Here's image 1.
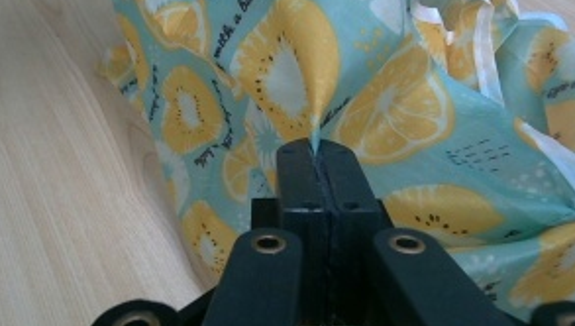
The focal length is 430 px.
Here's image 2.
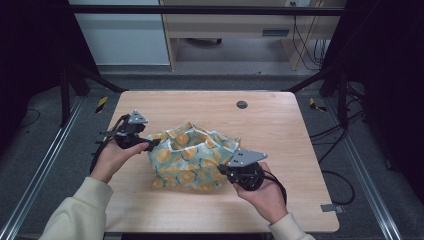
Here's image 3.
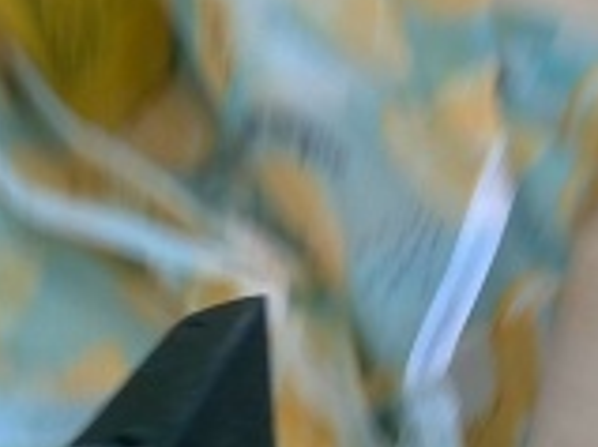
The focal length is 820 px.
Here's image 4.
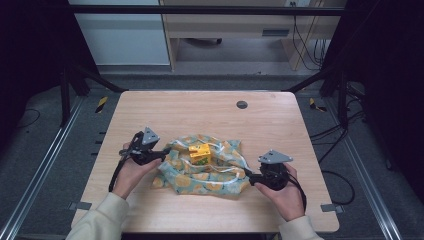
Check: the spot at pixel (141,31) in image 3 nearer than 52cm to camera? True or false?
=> true
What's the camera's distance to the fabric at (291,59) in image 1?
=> 13.8cm
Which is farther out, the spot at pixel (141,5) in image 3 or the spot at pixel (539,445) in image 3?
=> the spot at pixel (141,5) in image 3
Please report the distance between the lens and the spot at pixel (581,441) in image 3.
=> 16.7cm
